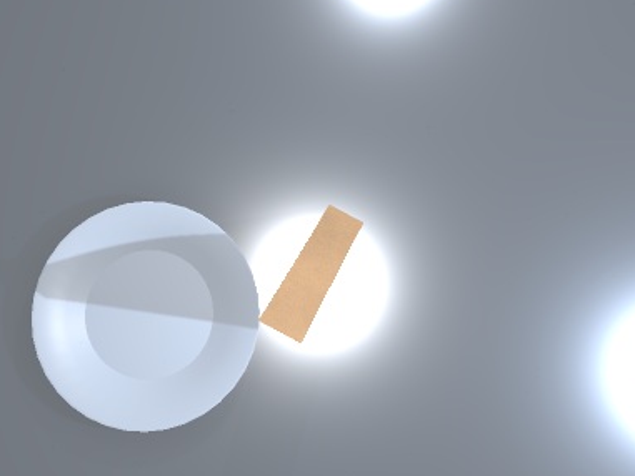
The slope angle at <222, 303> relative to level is 19 degrees.
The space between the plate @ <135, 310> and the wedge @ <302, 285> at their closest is 1 centimetre.
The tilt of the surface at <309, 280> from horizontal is 51 degrees.
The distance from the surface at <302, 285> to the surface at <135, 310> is 21 centimetres.
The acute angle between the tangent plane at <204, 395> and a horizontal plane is 21 degrees.
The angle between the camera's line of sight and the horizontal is 86 degrees.
